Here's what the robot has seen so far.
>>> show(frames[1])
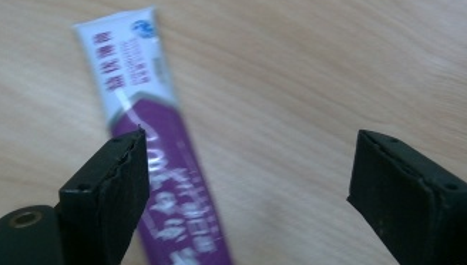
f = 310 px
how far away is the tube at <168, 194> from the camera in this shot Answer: 13 cm
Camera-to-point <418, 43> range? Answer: 20 cm
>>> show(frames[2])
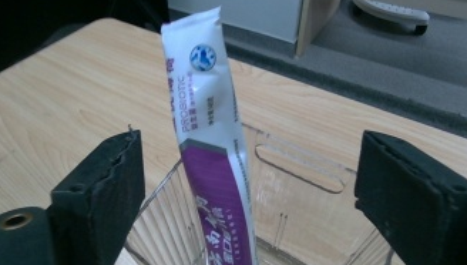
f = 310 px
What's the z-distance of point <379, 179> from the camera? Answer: 9 cm
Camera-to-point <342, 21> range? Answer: 166 cm
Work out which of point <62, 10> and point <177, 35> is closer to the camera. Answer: Point <177, 35>
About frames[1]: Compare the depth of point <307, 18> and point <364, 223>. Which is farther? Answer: Point <307, 18>
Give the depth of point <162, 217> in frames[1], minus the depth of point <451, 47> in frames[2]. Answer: -136 cm
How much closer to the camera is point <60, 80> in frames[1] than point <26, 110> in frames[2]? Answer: 20 cm
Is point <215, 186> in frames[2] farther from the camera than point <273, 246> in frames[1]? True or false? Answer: True
